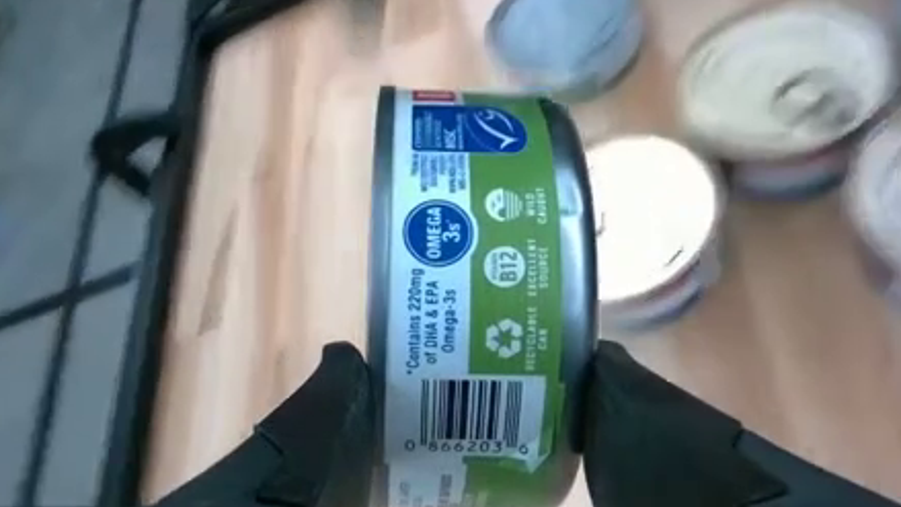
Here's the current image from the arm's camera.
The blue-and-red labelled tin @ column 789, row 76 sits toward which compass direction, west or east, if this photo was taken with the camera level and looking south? west
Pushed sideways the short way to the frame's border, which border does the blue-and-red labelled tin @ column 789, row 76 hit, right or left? right
